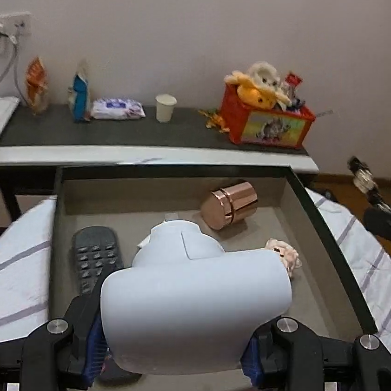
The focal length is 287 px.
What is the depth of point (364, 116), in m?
1.31
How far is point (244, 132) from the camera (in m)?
1.02
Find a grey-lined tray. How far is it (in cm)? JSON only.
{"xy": [329, 244], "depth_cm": 27.4}
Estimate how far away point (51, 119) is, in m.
0.98
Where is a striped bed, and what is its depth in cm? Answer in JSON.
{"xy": [8, 296], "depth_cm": 23.3}
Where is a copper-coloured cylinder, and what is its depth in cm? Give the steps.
Position in the image: (230, 205)
Opposite edges: (202, 219), (255, 190)
Span in pixels = sqrt((255 - 202)^2 + (219 - 190)^2) = 60 px
Actual span: about 6.9 cm
Depth = focal length * actual span / span in pixels = 287 * 6.9 / 60 = 33.0 cm
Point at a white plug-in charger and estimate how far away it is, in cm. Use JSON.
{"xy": [197, 312], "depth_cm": 7.6}
